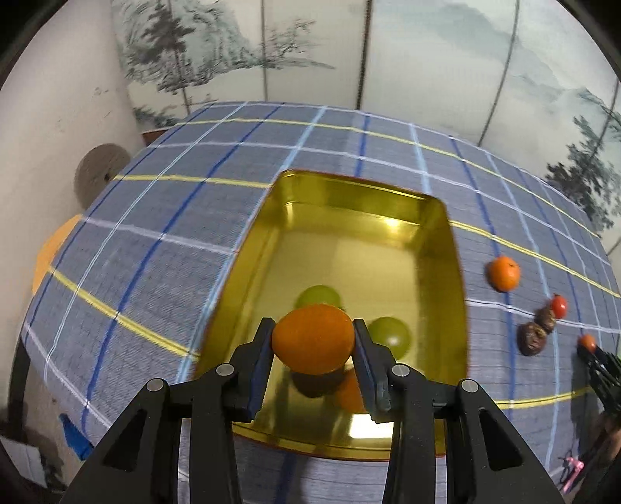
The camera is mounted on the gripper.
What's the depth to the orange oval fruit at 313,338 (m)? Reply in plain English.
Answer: Depth: 0.099 m.
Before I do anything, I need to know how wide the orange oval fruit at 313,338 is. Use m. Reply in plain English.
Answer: Around 0.036 m across.
